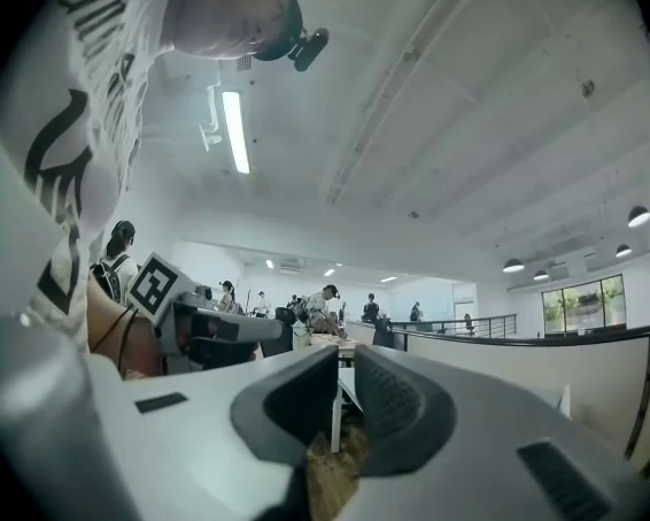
<question>When you look at this picture and think about how far things are from the camera, which would you say is nearer, point <456, 301> or point <291, 115>?
A. point <456, 301>
B. point <291, 115></question>
<answer>B</answer>
<question>Tell me how far into the scene point <478, 330> sits, measured from the camera.
A. 2.02 m
B. 4.07 m</question>
<answer>B</answer>
<question>Point <218, 183> — depth?
A. 3.25 m
B. 4.72 m</question>
<answer>A</answer>
<question>Depth to point <275, 299>, please.
A. 3.86 m
B. 5.85 m</question>
<answer>B</answer>
